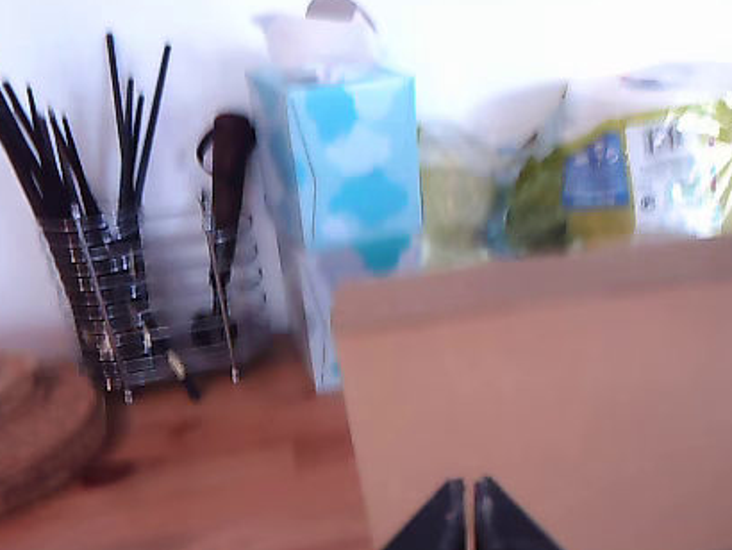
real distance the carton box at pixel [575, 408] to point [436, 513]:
25.9 centimetres
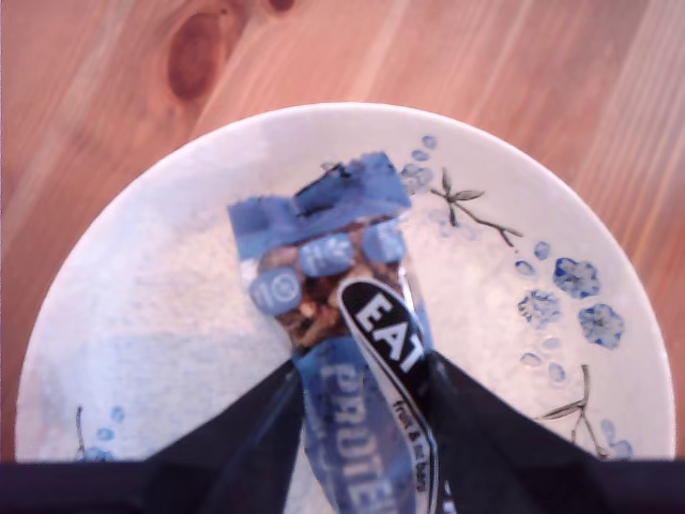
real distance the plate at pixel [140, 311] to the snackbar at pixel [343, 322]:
8.0 centimetres
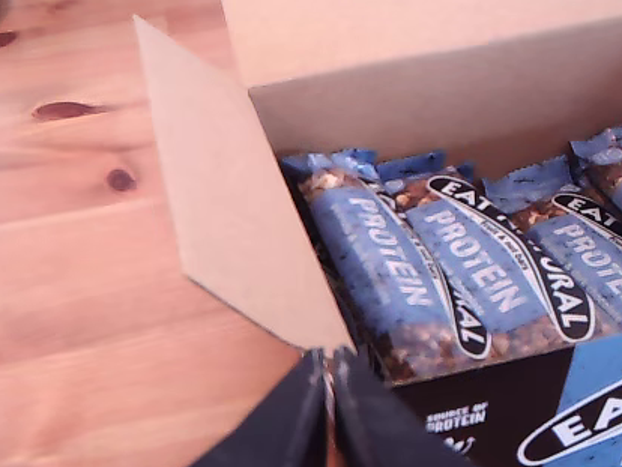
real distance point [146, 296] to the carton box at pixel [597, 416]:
19.2 centimetres
